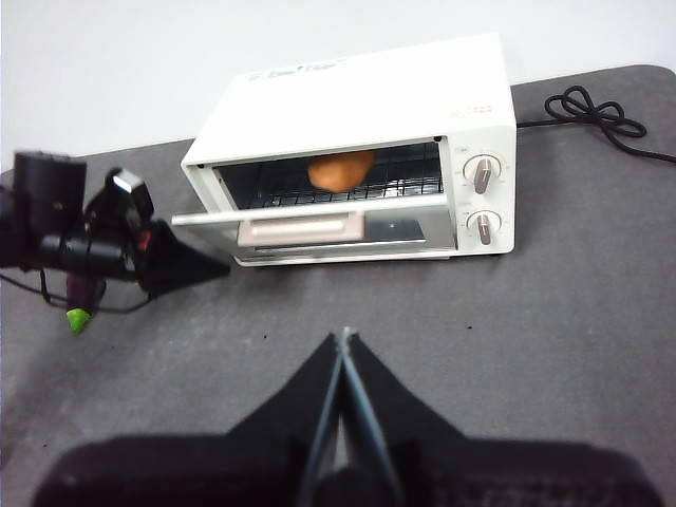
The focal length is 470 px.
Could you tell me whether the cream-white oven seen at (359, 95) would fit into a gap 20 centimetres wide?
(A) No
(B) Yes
(A) No
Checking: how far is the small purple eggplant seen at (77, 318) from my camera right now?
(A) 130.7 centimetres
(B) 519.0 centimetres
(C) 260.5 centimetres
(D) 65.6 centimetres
(D) 65.6 centimetres
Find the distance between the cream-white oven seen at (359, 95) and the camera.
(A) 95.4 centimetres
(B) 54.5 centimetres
(B) 54.5 centimetres
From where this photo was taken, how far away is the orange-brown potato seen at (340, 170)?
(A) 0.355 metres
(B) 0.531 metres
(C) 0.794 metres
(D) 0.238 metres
(B) 0.531 metres
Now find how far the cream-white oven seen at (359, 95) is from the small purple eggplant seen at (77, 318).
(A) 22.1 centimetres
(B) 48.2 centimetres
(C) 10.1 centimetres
(B) 48.2 centimetres
